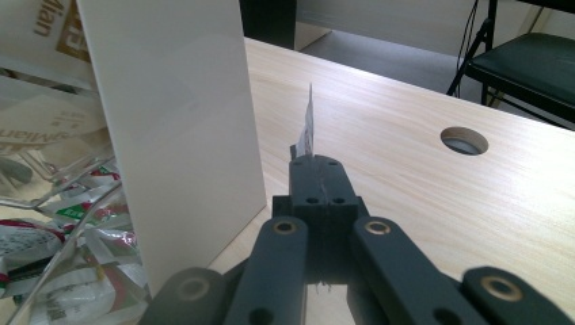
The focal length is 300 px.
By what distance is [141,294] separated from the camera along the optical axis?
210 millimetres

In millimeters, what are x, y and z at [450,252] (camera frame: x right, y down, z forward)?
(133, 74, 238)

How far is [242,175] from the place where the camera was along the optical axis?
0.747 ft

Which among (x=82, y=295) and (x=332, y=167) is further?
(x=82, y=295)

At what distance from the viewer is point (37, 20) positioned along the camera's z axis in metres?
0.101

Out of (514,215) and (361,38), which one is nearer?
(514,215)

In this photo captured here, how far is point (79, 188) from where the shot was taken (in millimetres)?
201

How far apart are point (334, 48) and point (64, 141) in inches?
73.60

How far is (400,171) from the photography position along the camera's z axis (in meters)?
0.305

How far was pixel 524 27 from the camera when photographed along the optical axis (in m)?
1.259

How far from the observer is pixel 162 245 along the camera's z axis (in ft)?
0.608

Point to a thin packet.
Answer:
(308, 127)

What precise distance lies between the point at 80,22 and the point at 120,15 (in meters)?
0.014

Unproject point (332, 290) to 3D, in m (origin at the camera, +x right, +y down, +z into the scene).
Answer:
(0.035, 0.097, 0.221)

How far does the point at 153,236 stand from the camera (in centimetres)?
17.6

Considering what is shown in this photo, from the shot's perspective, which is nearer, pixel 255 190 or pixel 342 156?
pixel 255 190

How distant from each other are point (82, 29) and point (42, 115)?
0.037 metres

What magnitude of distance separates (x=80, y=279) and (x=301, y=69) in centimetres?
39.4
